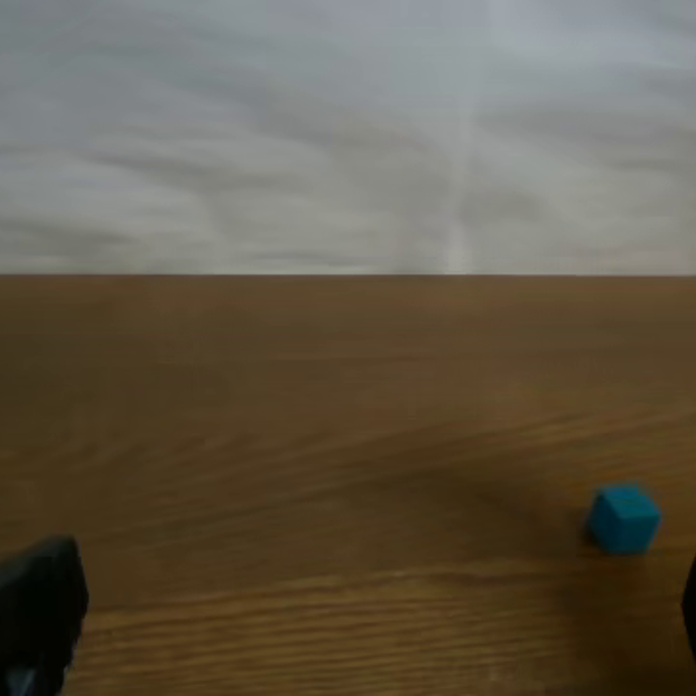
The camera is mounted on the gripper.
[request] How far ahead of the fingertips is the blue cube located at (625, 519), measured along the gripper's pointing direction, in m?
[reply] 0.201 m.
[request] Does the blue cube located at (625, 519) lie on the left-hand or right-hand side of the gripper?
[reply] Right.
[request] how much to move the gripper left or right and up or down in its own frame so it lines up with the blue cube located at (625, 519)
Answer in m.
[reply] Right 0.122 m, down 0.161 m.
